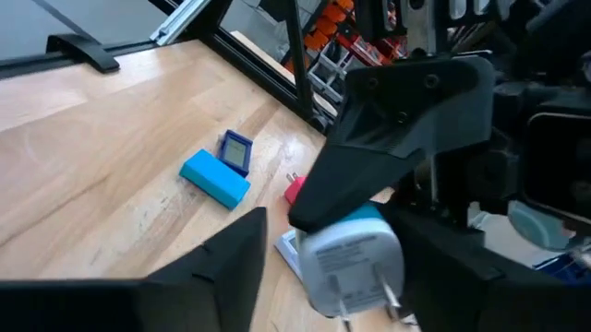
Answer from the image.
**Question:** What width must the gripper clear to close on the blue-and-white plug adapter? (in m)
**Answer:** 0.030

